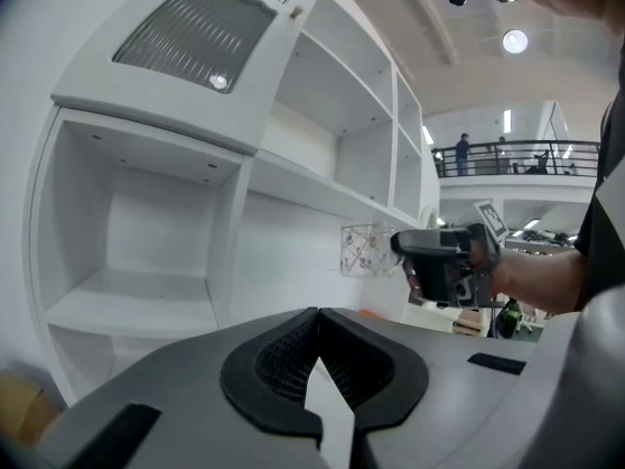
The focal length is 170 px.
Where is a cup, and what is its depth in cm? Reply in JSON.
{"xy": [366, 250], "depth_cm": 22.4}
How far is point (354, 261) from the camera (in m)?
0.233
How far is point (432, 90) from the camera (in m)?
2.873
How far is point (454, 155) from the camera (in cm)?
309.6
